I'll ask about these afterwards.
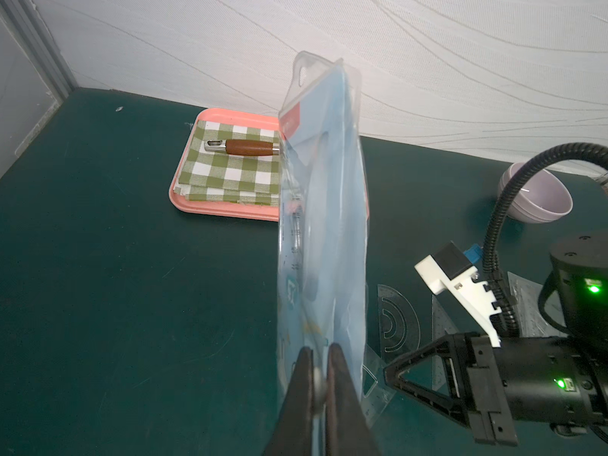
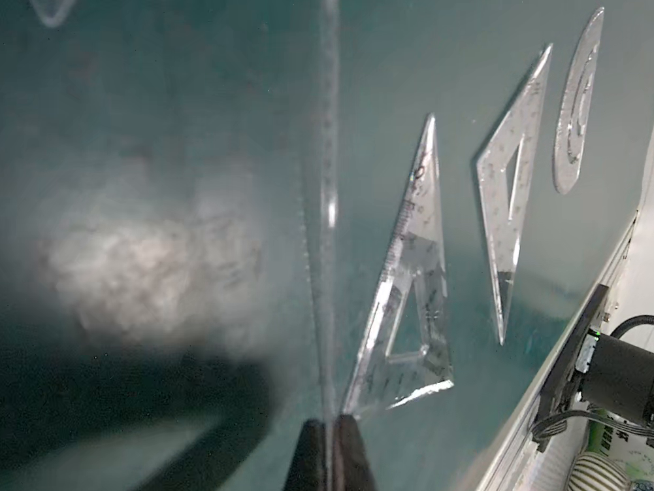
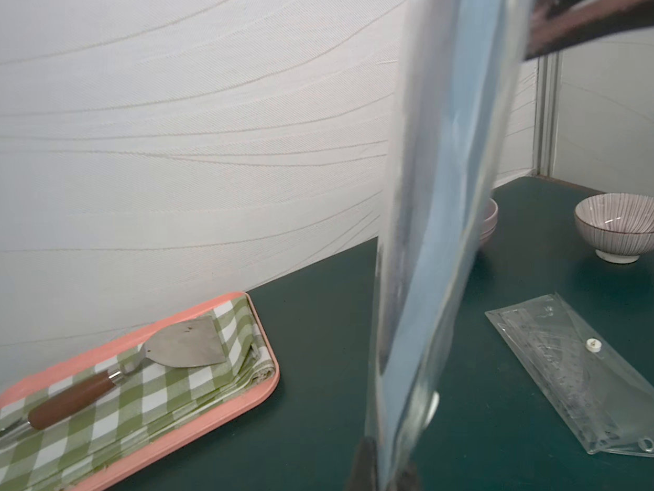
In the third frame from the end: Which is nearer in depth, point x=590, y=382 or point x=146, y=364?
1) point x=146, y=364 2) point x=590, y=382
2
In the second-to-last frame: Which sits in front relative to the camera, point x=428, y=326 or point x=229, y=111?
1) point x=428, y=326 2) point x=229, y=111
2
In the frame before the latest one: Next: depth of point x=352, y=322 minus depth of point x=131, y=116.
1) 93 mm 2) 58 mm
2
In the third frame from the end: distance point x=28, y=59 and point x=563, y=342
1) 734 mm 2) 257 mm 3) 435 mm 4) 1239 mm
1
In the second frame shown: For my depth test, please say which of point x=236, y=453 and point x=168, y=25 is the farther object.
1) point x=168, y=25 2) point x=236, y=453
2
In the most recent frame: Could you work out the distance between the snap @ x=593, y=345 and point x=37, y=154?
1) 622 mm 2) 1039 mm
1
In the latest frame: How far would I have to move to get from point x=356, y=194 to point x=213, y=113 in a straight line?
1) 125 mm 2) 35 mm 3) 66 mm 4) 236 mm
4
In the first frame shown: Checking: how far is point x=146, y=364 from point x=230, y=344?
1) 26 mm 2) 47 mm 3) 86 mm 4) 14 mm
3
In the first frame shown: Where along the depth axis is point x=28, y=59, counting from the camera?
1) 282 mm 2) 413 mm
2
